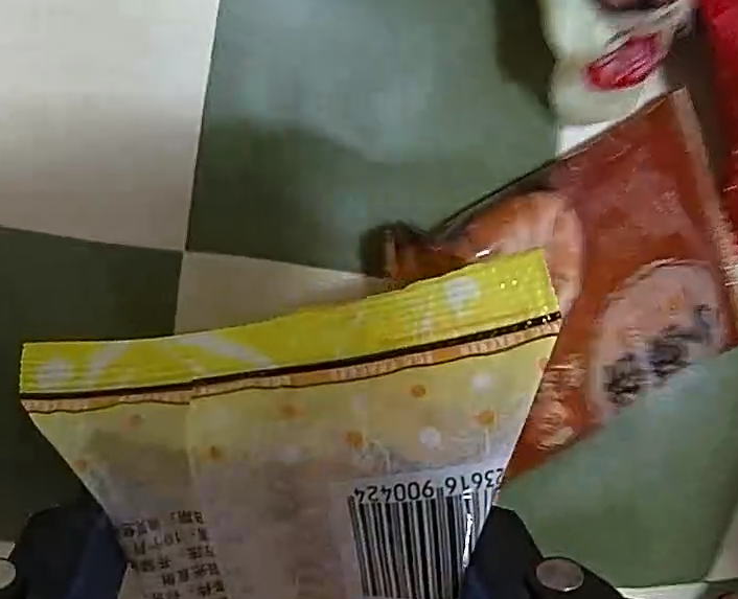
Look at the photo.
(1) how far is it the yellow snack packet near (320, 411) to the spot at pixel (256, 558)
Use m. No need to be exact.
Solution: Around 0.03 metres.
(2) distance camera the spot at pixel (256, 558)
Use m. No need to be exact.
Solution: Around 0.09 metres.
(3) What is the Euclidean distance between the spot at pixel (184, 196) and the spot at pixel (199, 6) (m)? No need to be exact.
Solution: Around 0.03 metres.
(4) What is the distance between the camera and the yellow snack packet near (320, 411) (m)? No need to be exact.
Solution: Around 0.09 metres.
(5) The spot at pixel (505, 565) — depth (m)? No need to be exact.
Solution: Around 0.09 metres.
